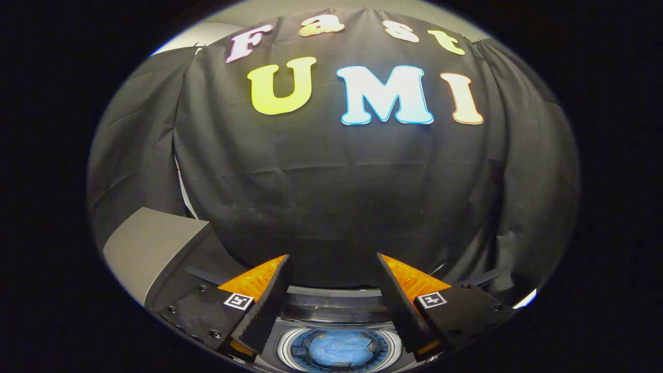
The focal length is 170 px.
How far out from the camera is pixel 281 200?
74.4 cm

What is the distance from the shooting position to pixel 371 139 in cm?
59.8

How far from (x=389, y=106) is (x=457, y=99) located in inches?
12.72

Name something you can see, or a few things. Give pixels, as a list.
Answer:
- washing machine (336,305)
- grey slanted panel (150,248)
- crumpled blue garment (336,348)

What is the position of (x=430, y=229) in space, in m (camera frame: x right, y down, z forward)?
(0.455, 0.197, 0.718)

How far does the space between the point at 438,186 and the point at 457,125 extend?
1.037 feet

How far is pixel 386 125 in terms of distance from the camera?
564 mm

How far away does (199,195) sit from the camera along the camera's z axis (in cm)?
67.8

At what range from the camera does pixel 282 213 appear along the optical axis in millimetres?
767

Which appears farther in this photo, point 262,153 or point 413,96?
point 262,153

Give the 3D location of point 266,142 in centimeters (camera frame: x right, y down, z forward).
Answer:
(-29.5, -25.1, 64.5)

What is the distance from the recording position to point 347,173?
0.667m

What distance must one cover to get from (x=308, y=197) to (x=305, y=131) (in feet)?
1.053

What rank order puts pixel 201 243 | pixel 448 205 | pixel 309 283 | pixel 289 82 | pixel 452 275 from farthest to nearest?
pixel 309 283 > pixel 452 275 > pixel 448 205 > pixel 289 82 > pixel 201 243

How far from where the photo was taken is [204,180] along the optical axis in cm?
66.6

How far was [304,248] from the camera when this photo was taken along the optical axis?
841 mm

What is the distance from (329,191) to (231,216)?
0.547m

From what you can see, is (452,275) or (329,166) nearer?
(329,166)
